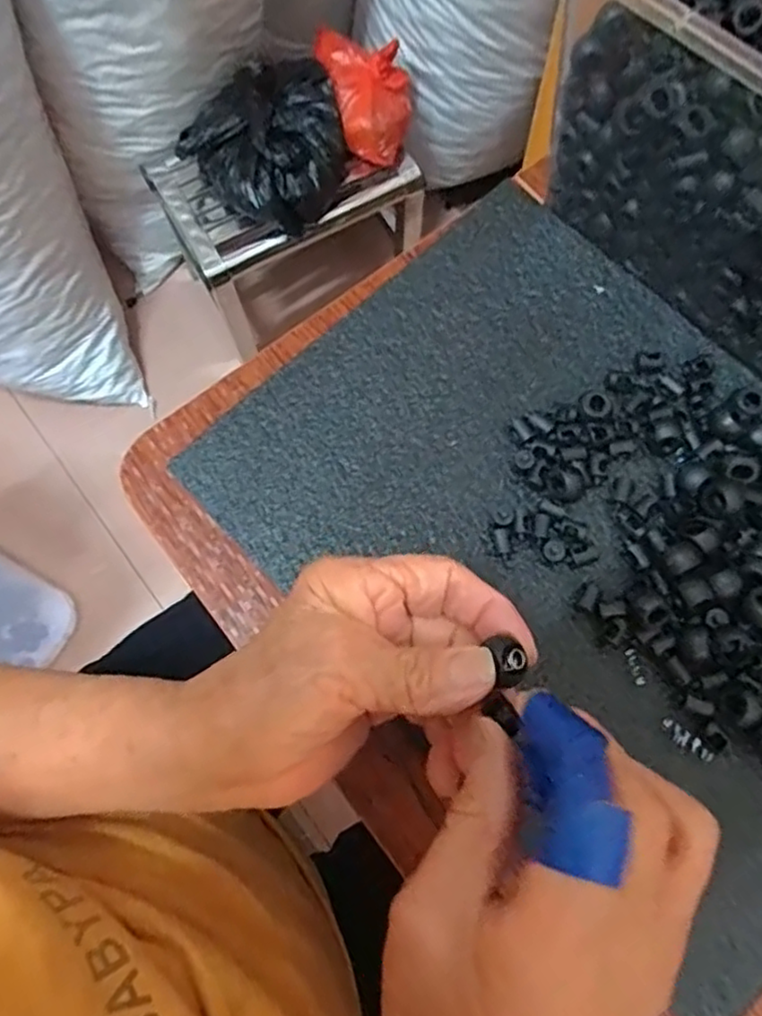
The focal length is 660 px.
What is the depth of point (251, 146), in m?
0.706
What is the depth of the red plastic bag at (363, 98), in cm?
77.3
